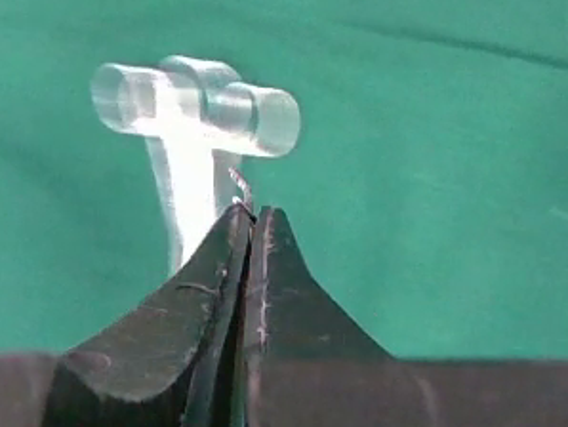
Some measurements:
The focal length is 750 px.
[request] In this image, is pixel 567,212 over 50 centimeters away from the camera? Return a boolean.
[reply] False
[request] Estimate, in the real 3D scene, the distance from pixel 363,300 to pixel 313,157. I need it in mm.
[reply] Approx. 57 millimeters.
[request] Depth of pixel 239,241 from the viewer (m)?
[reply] Approx. 0.124 meters.
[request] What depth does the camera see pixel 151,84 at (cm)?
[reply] Approx. 31.1 centimeters.
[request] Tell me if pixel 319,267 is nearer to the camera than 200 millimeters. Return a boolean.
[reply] False
